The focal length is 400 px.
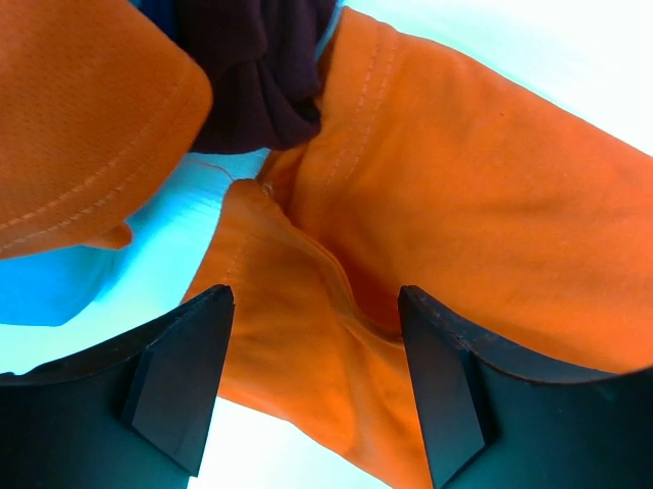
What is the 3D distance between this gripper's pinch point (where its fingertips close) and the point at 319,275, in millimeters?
20

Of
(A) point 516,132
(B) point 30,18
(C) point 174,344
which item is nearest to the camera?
(B) point 30,18

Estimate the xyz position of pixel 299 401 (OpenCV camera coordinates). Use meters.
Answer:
(-0.014, 0.072, 0.190)

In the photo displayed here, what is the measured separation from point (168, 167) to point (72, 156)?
0.023 meters

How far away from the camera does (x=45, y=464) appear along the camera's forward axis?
0.064 m

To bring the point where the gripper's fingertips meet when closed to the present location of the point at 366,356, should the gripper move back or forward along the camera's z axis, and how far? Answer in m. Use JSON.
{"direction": "forward", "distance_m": 0.031}

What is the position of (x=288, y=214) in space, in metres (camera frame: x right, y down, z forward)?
(-0.016, -0.014, 0.158)

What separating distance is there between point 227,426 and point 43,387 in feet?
0.562

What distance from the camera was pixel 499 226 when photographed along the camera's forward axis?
15.5 centimetres

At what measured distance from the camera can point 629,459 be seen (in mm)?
49

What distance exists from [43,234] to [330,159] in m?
0.092

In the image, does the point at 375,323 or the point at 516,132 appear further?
the point at 375,323

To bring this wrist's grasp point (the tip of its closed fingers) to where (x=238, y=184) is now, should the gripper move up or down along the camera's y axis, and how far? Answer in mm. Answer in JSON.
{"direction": "up", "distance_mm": 42}

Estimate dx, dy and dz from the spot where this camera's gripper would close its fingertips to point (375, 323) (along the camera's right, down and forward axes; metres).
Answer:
(0.026, 0.015, 0.021)

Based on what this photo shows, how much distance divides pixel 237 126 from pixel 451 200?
0.275 ft

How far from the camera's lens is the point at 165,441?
10.6 centimetres

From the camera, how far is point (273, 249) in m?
0.168

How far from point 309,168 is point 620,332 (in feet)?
0.462

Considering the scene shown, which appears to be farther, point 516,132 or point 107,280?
point 107,280

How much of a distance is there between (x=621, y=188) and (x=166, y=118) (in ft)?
0.495

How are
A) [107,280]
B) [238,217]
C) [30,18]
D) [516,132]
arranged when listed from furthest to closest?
[107,280]
[238,217]
[516,132]
[30,18]

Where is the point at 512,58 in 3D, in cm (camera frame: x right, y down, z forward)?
(6.3, -6.6, 13.6)

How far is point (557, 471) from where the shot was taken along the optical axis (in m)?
0.062

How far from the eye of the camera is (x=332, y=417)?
0.193 metres

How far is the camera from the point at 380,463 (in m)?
0.194

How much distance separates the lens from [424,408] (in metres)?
0.137

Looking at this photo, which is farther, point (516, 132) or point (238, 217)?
point (238, 217)
